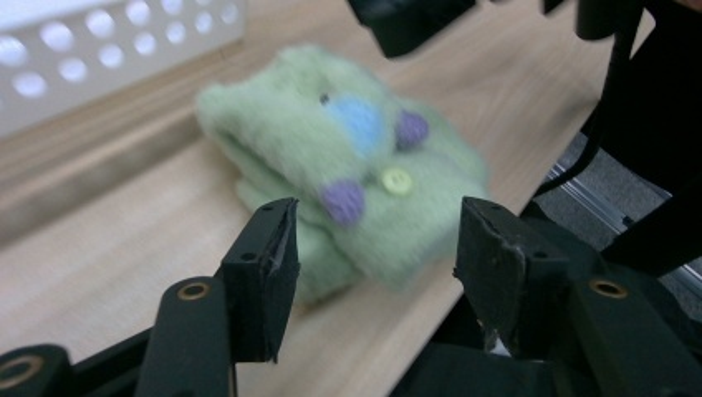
est. distance the cloth seen at x=348, y=191 to the surface at x=250, y=101: 0.051 m
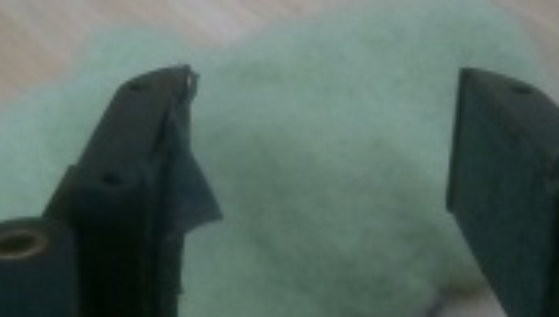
est. distance the pale green plush seen at x=302, y=205 to the surface at x=127, y=131: 0.062 m
